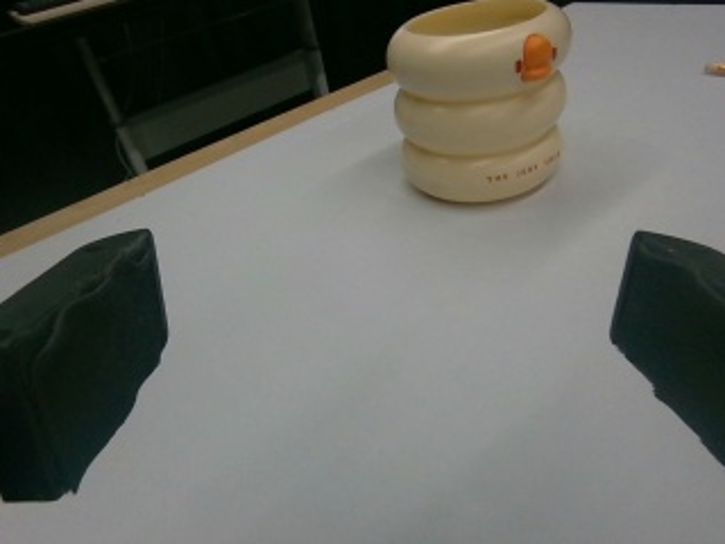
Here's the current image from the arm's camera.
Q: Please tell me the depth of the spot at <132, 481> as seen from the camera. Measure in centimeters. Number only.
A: 19.3
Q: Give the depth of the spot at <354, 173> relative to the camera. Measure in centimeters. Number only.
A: 37.9
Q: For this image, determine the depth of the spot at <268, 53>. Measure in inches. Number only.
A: 71.5
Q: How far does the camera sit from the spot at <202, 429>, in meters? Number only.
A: 0.208
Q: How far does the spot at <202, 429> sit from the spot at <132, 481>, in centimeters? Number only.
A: 3.2
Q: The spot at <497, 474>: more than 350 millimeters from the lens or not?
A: No
